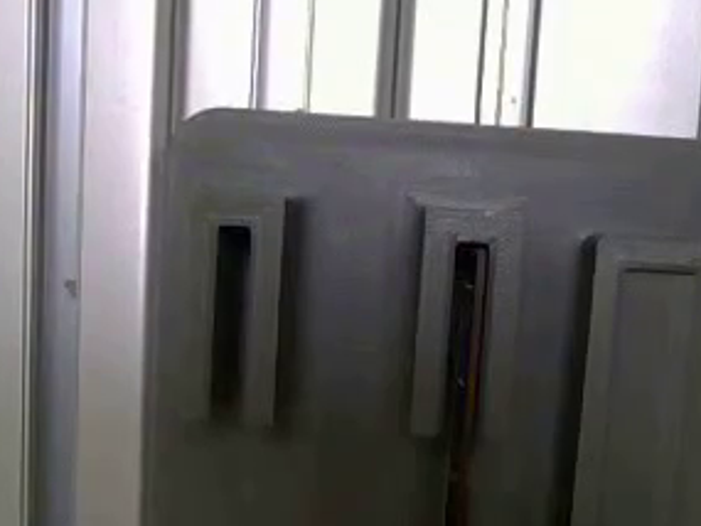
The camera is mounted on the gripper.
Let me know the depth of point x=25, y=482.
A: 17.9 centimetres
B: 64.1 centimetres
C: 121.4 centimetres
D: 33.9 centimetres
A
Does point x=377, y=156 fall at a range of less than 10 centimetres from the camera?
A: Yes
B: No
B
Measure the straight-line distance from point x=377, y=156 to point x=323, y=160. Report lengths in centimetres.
0.9 centimetres
